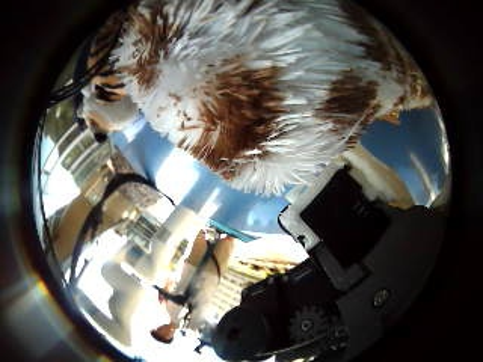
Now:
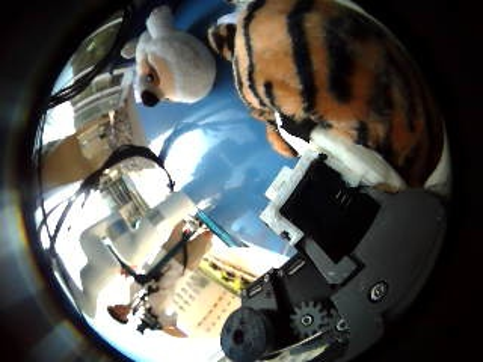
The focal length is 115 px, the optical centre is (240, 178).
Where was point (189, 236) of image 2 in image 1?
[213, 245]
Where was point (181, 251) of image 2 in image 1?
[211, 262]
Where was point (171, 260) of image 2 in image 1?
[202, 273]
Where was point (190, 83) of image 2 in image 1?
[116, 114]
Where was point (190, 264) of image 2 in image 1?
[223, 272]
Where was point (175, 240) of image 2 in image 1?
[201, 253]
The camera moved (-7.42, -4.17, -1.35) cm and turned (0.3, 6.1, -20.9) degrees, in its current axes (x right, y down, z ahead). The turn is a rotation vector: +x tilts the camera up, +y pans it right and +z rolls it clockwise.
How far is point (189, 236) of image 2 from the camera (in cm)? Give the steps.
Match in image 1: (213, 245)
Lens distortion: too large to triangulate
Depth by eye ≈ 78.1 cm
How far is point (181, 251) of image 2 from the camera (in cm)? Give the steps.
Match in image 1: (211, 262)
Lens distortion: too large to triangulate
Depth by eye ≈ 71.4 cm
